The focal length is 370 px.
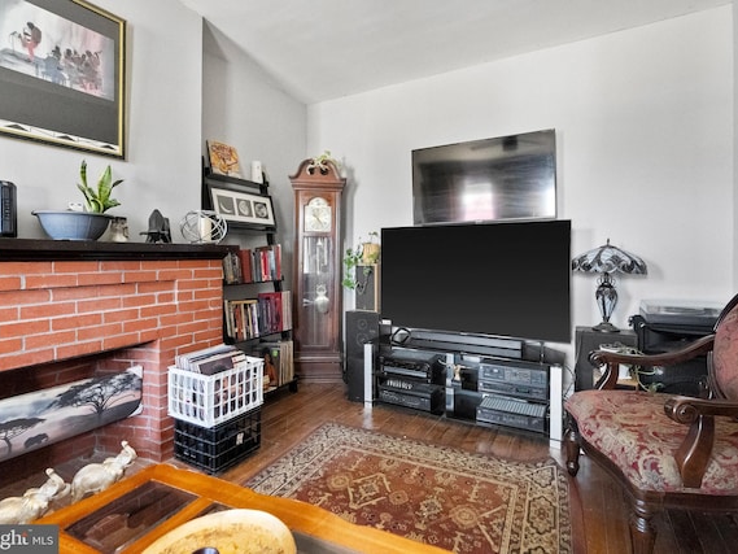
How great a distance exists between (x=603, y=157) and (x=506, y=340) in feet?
4.53

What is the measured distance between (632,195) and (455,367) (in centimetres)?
161

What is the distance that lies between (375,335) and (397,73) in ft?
6.90

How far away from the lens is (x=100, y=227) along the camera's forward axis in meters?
1.71

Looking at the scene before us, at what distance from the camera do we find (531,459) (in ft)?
6.44

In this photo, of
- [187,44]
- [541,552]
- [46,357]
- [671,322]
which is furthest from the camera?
[187,44]

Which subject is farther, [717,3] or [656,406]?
[717,3]

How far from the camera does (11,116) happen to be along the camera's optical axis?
1.65m

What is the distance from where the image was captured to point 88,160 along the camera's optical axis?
1893 mm

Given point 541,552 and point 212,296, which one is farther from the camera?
point 212,296

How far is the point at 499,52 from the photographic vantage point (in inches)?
105

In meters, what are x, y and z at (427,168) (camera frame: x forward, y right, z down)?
(2.96, 0.47, -0.87)

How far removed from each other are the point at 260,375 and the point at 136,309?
2.29ft

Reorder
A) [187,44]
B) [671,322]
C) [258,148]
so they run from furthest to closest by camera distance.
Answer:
[258,148], [187,44], [671,322]

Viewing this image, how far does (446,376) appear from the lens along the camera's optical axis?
256 centimetres

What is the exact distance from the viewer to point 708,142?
2.16m

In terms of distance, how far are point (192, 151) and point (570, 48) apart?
2616mm

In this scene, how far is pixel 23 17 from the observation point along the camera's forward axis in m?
1.68

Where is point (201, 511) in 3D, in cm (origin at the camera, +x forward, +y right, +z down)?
(100, -44, 62)

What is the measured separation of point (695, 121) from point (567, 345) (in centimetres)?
159

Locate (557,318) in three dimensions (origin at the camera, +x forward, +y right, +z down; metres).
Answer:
(2.25, 1.16, 0.26)

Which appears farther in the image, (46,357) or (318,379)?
(318,379)

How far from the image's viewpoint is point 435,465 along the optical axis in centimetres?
192
